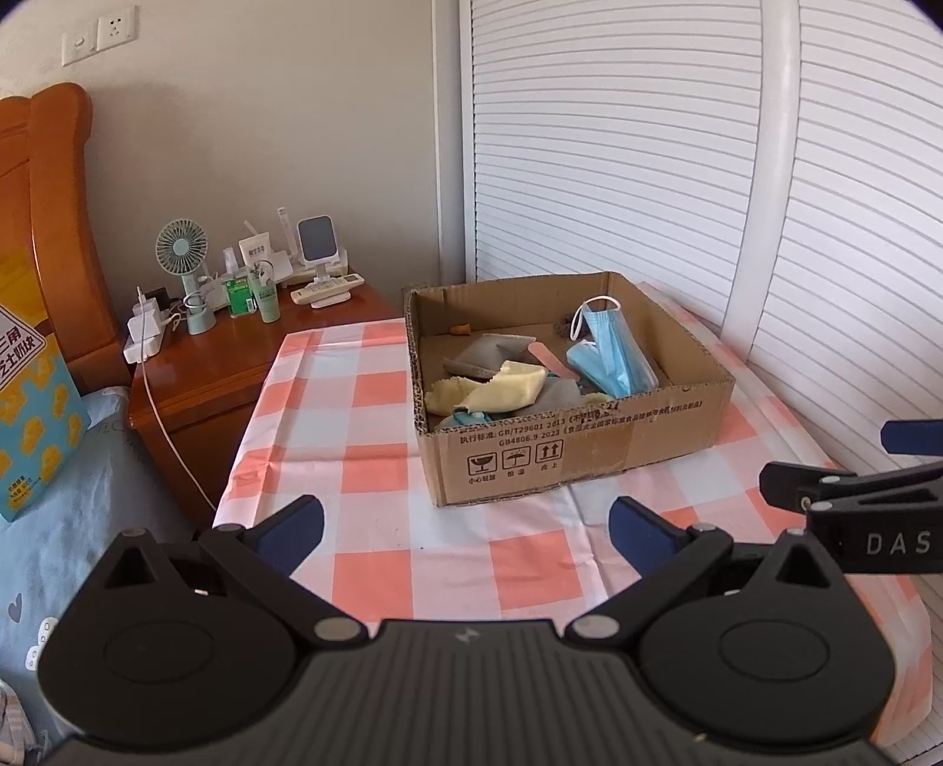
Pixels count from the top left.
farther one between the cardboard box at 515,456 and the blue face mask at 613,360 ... blue face mask
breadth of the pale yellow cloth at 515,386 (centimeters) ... 3
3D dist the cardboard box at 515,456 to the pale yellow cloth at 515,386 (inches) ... 3
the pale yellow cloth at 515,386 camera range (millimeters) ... 352
